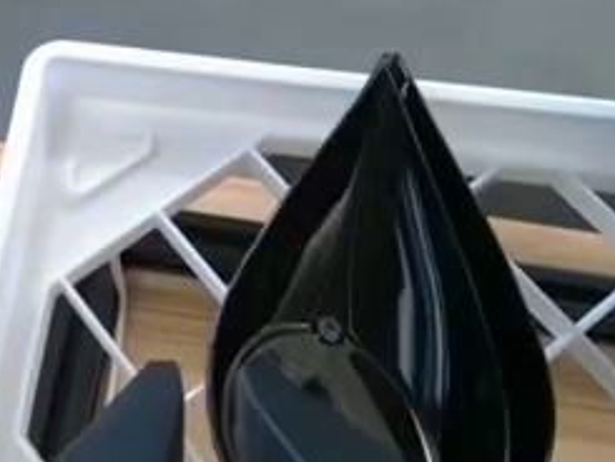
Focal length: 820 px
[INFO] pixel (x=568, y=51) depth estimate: 134 cm
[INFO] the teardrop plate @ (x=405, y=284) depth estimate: 15 cm
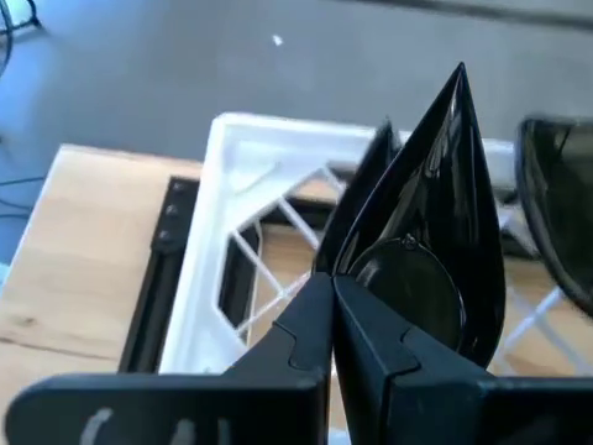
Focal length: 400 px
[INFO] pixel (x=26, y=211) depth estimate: 111 cm
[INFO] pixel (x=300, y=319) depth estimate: 8 cm
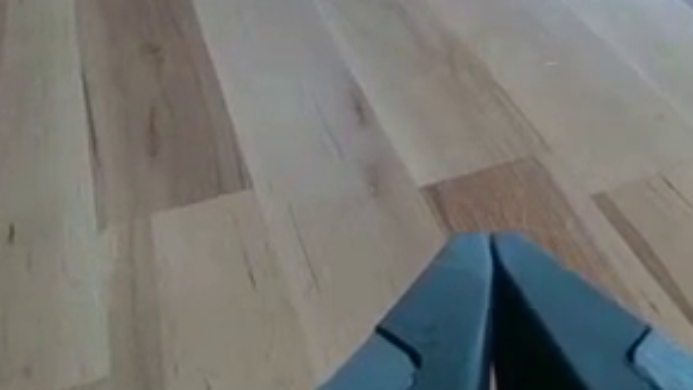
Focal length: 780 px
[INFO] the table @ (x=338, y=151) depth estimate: 24 cm
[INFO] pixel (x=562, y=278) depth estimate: 9 cm
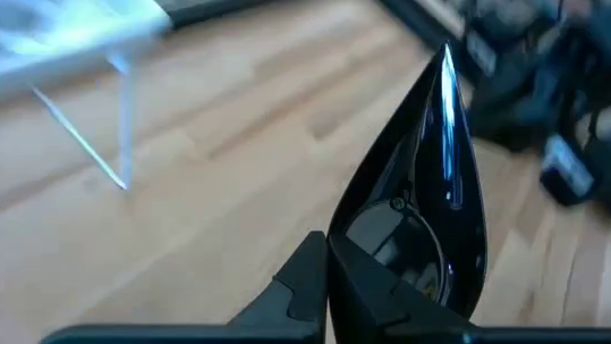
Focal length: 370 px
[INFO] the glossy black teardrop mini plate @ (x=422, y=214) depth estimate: 12 cm
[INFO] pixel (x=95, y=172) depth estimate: 27 cm
